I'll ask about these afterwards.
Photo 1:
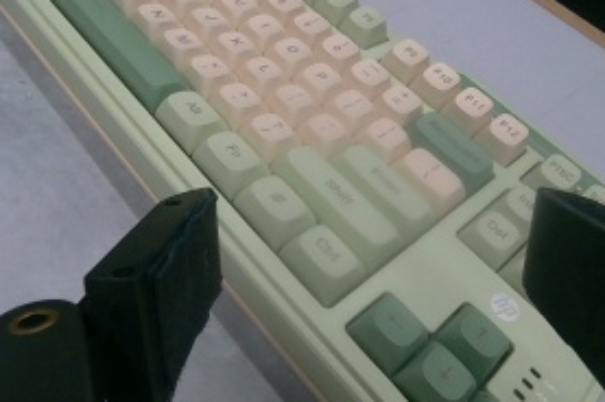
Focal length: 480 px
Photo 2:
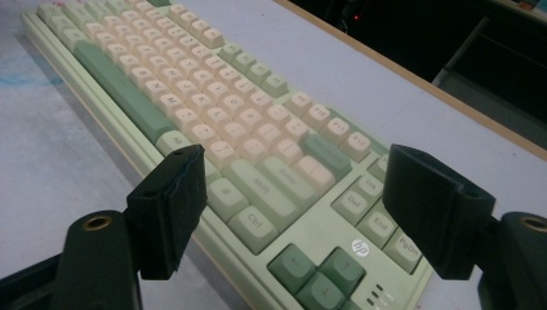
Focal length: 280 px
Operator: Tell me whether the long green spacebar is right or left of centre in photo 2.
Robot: Left.
